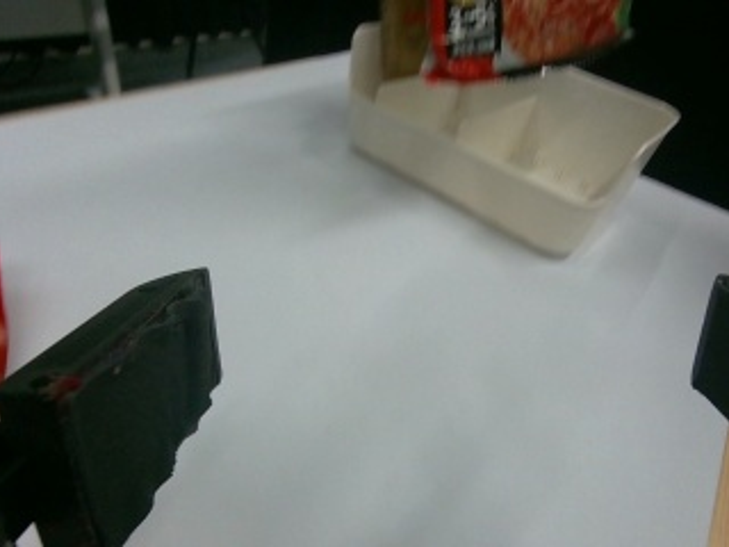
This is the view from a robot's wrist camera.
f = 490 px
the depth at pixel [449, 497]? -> Looks like 199 mm.
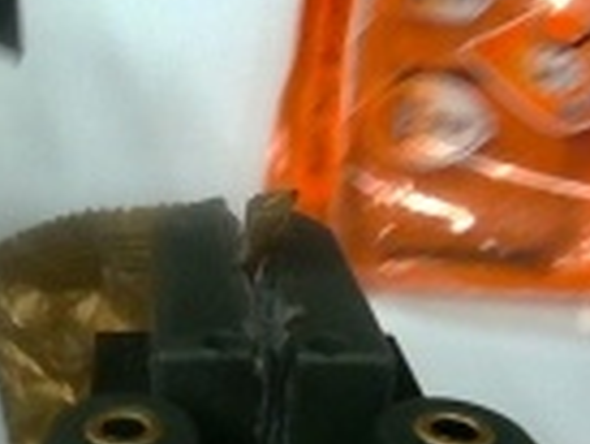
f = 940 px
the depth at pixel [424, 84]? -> Looks like 307 mm.
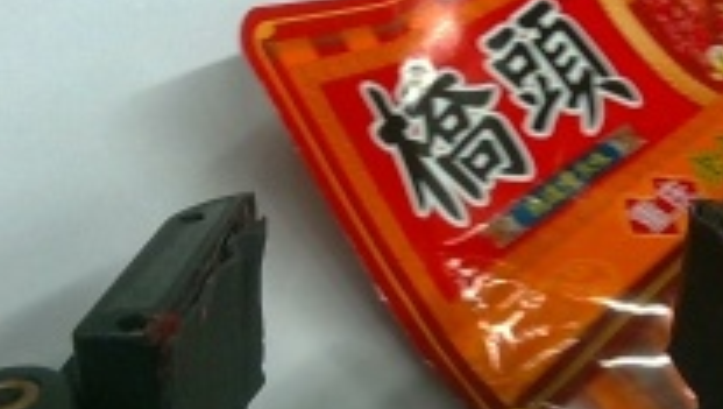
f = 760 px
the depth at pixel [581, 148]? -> Looks like 152 mm.
